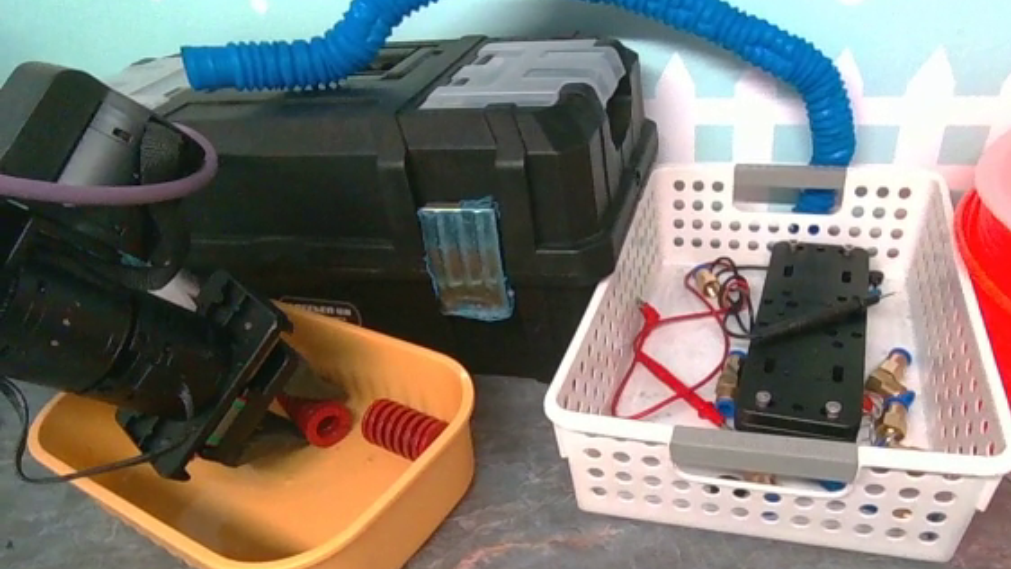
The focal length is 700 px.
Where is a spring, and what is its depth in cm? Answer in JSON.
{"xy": [398, 429], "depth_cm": 41.8}
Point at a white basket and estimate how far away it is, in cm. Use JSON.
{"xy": [909, 505], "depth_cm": 31.2}
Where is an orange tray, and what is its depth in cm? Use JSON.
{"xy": [321, 523], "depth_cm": 40.1}
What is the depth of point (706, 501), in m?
0.349
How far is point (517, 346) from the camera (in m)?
0.450
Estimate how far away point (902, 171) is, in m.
0.474
